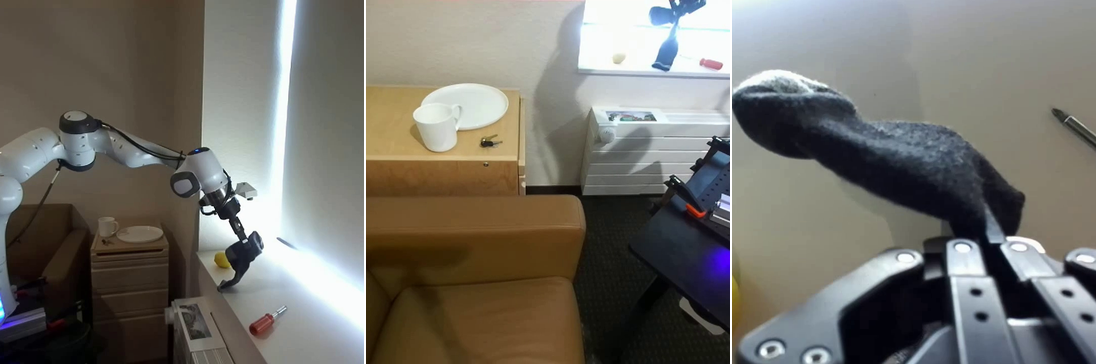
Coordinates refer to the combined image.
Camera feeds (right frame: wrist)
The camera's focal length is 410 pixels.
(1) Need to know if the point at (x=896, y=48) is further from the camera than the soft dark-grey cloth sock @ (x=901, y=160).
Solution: yes
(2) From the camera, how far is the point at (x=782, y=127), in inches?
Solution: 5.6 inches.
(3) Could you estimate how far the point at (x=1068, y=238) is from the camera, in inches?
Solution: Somewhere near 13.0 inches.
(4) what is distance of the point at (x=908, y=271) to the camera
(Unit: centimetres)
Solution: Around 11.3 centimetres.
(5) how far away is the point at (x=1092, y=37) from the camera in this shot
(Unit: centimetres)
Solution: Depth: 35.8 centimetres.
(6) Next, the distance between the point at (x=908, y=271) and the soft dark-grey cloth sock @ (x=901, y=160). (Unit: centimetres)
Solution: About 4.0 centimetres apart.
